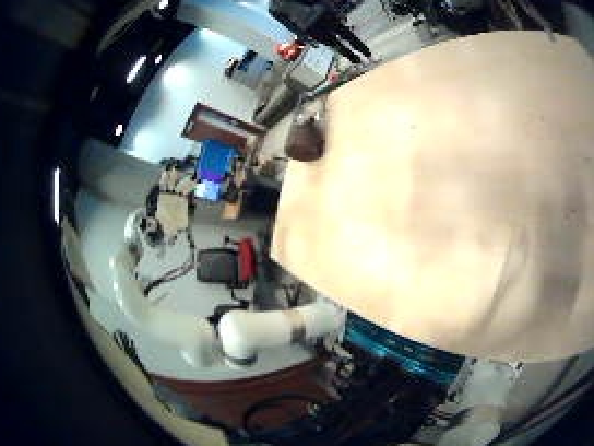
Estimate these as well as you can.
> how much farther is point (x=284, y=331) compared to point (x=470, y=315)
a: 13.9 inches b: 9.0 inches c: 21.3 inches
b
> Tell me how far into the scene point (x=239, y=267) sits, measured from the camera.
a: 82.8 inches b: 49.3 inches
a
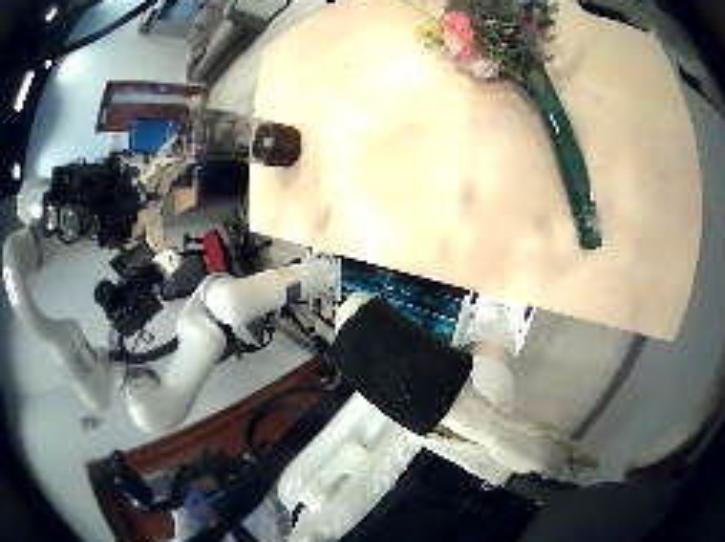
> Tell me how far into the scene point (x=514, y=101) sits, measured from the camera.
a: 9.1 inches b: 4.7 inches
a
